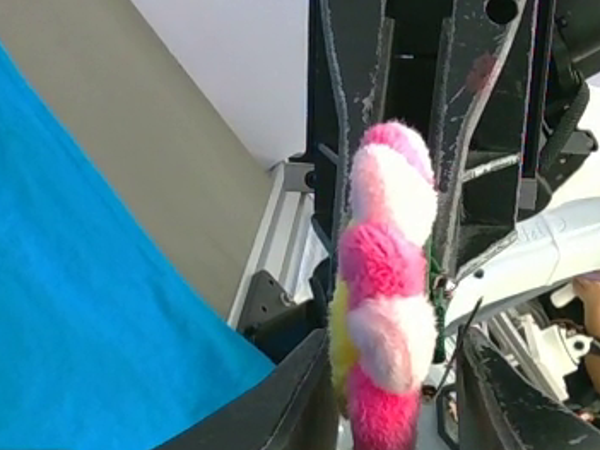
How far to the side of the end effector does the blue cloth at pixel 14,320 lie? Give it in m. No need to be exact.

Maybe 0.20 meters left.

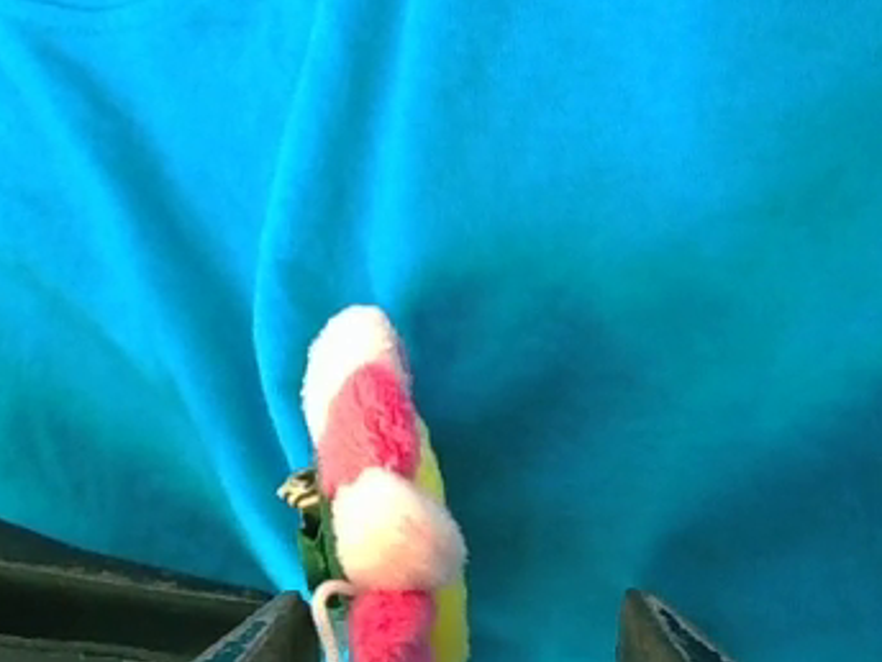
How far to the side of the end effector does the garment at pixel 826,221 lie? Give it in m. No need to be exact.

Maybe 0.05 meters right.

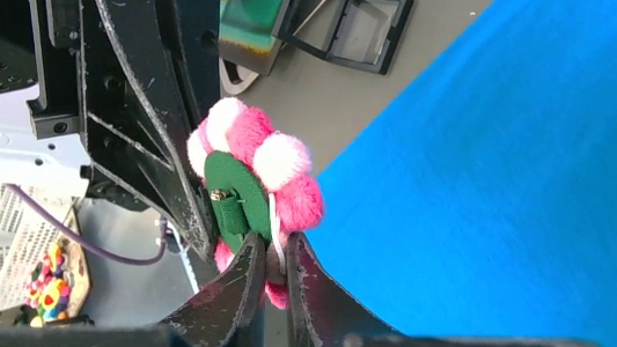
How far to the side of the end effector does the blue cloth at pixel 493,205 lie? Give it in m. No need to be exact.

Maybe 0.14 meters right.

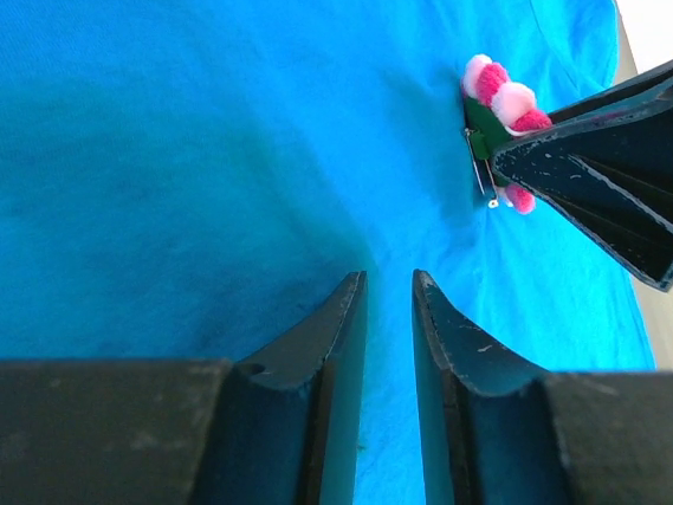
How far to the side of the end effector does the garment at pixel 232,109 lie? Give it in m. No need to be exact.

Maybe 0.04 meters left.

